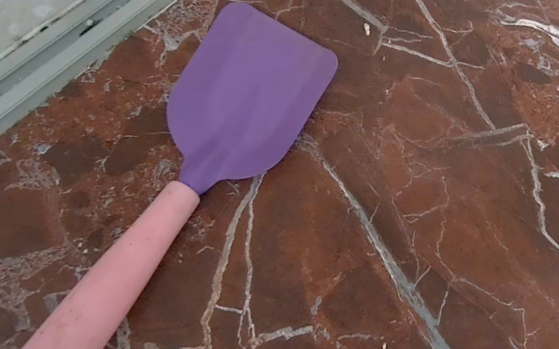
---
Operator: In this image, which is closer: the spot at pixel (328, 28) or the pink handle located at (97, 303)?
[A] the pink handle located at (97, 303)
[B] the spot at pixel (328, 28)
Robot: A
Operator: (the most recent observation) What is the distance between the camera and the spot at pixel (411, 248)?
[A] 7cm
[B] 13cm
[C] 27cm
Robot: C
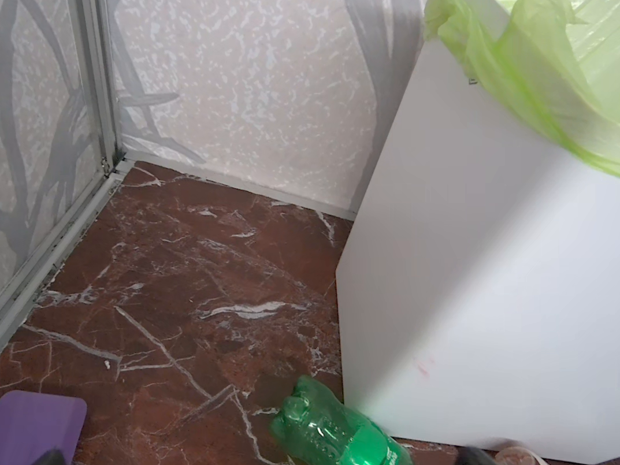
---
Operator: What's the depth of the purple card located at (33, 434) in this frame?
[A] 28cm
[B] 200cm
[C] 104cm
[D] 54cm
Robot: A
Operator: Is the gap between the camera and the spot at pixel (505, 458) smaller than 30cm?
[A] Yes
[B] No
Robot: B
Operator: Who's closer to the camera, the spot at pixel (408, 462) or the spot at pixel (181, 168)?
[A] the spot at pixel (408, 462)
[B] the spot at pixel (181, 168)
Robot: A
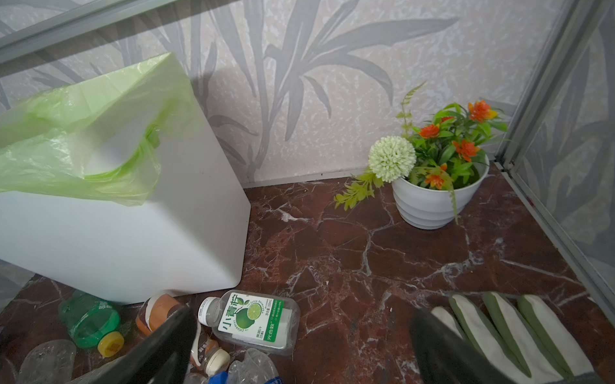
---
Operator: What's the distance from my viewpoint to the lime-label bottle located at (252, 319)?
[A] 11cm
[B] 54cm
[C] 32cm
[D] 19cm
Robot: C
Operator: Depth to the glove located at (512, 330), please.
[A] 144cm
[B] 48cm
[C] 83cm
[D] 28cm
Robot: D
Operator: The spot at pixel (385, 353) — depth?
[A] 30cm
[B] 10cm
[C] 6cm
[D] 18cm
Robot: A
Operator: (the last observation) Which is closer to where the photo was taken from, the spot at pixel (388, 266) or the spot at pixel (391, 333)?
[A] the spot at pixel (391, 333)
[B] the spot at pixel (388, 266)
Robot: A
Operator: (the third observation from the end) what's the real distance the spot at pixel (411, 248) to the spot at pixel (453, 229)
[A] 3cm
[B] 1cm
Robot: A
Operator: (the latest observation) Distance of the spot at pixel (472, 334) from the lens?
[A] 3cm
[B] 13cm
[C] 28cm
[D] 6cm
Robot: C
